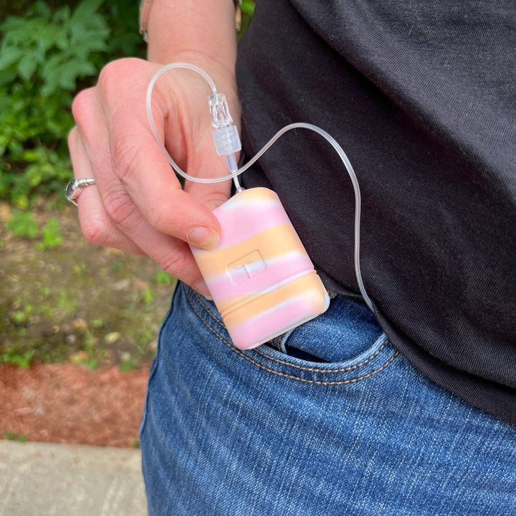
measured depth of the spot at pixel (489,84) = 0.316 m
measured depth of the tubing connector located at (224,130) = 0.370 m
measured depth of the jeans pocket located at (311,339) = 0.351 m
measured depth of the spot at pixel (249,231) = 0.348 m
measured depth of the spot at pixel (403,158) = 0.326 m
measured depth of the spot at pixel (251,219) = 0.347 m
